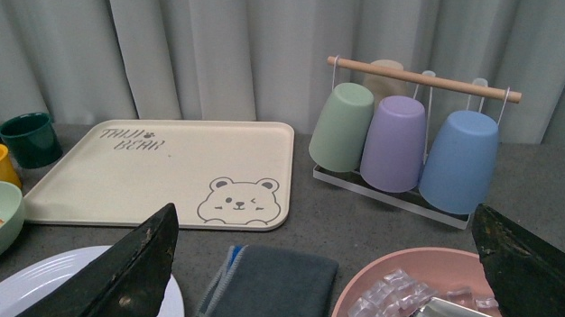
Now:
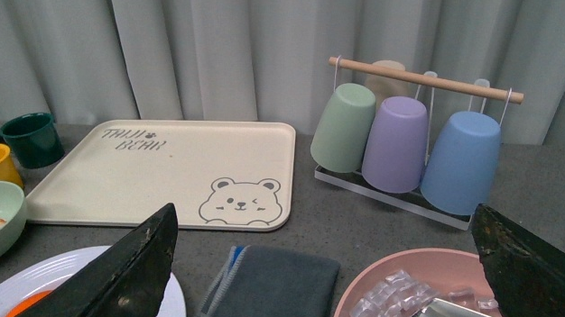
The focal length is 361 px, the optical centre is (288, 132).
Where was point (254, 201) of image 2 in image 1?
[252, 200]
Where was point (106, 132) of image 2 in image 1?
[104, 132]
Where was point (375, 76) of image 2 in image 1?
[373, 76]
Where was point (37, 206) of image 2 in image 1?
[35, 206]
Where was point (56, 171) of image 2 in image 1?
[54, 171]
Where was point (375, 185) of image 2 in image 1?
[374, 185]
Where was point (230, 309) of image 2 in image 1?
[229, 308]
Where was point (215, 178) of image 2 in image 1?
[213, 178]
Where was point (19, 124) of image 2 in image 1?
[17, 124]
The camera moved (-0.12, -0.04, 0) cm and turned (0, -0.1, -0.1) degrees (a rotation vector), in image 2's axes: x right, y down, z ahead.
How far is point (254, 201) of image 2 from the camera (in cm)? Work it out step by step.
In image 1: (252, 200)
Lens distortion: small
With the camera's turn undone = (252, 200) rotated by (0, 0.1, 0.1) degrees = (253, 200)
Shift in x = 253 - 254 = -1 px, too small to triangulate
Estimated depth ≈ 52.2 cm
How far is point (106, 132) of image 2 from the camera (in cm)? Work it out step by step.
In image 1: (104, 132)
Lens distortion: small
With the camera's turn undone = (104, 132) rotated by (0, 0.1, 0.1) degrees = (105, 132)
Shift in x = 105 - 106 = -1 px, too small to triangulate
Estimated depth ≈ 69.2 cm
